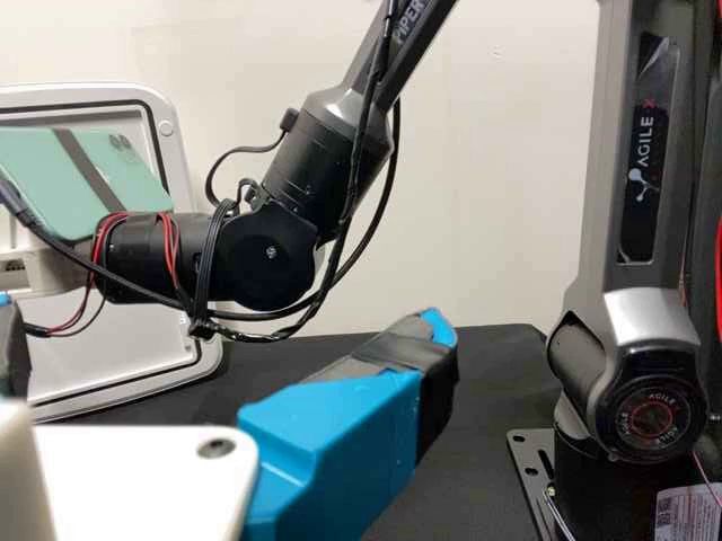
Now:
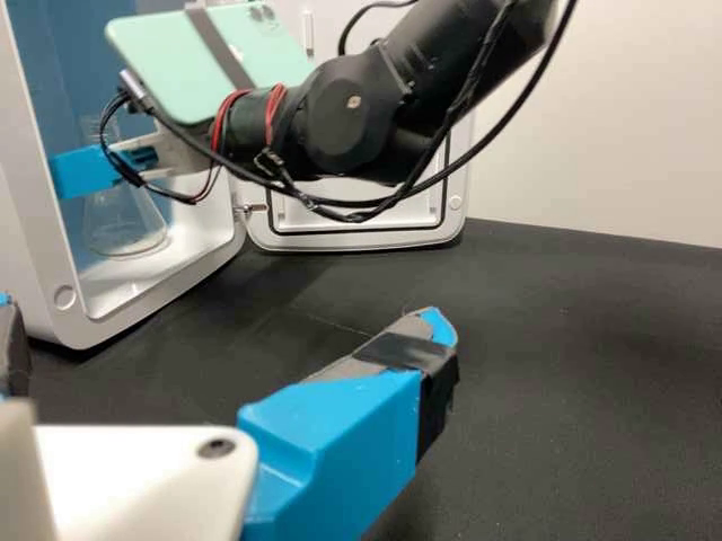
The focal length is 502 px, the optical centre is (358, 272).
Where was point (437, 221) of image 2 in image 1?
[195, 357]
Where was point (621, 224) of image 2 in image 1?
[365, 323]
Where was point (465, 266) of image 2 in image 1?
[223, 396]
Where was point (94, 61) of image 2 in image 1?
out of view
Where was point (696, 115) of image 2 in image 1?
[391, 230]
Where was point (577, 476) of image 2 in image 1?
out of view
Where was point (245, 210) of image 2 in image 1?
out of view
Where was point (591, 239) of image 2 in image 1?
[342, 341]
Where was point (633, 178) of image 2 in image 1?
[363, 284]
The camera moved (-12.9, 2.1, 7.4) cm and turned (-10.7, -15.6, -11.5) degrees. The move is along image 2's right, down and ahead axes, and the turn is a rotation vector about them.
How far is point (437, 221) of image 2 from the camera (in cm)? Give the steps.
Same point in image 1: (195, 357)
Lens distortion: small
Without the rotation = (195, 357) rotated by (10.7, 15.6, 11.5) degrees = (334, 242)
Parallax in x = 334 - 437 = -103 px
Pixels from centre = 334 - 358 = -24 px
Depth = (focal length × move right - pixels from centre × move ahead) / parallax = (502 × (-12.9) - (-24) × 7.4) / (-103) = (-6475.8 - (-177.6)) / (-103) = -6298.2 / (-103) = 61.1 cm
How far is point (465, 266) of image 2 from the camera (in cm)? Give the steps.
Same point in image 1: (223, 396)
Lens distortion: small
Without the rotation = (223, 396) rotated by (10.7, 15.6, 11.5) degrees = (352, 283)
Parallax in x = 352 - 465 = -113 px
Pixels from centre = 352 - 358 = -6 px
Depth = (focal length × move right - pixels from centre × move ahead) / parallax = (502 × (-12.9) - (-6) × 7.4) / (-113) = (-6475.8 - (-44.4)) / (-113) = -6431.4 / (-113) = 56.9 cm
